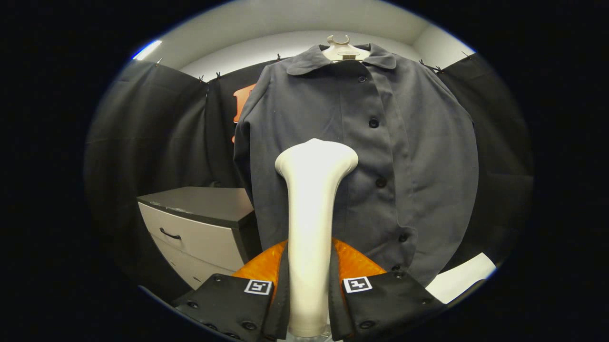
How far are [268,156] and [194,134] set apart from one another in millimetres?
1022

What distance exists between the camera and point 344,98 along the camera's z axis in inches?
8.46

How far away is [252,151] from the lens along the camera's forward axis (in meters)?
0.21

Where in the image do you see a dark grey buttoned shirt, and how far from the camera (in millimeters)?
(409,156), 195 millimeters

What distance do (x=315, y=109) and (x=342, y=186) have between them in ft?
0.48

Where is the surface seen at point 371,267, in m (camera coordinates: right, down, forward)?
(0.041, 0.071, 0.075)

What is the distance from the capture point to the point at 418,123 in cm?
19.3

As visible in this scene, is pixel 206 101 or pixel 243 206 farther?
pixel 206 101

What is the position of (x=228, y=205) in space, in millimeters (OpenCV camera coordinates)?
(-184, 87, 310)

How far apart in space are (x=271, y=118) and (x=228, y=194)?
0.33 m

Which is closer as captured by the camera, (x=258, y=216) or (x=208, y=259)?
(x=258, y=216)

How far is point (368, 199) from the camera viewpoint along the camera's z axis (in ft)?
0.68

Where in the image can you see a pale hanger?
(341, 48)

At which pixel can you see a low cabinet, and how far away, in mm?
[200, 228], 234 mm

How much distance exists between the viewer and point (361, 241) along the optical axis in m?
0.20

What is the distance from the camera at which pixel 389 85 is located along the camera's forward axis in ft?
0.66

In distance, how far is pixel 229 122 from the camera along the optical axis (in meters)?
0.94

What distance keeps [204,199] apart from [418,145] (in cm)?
52.2

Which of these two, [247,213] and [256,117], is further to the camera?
[247,213]

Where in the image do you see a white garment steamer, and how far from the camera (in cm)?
(311, 223), 11.4 cm

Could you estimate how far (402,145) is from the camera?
0.644 ft
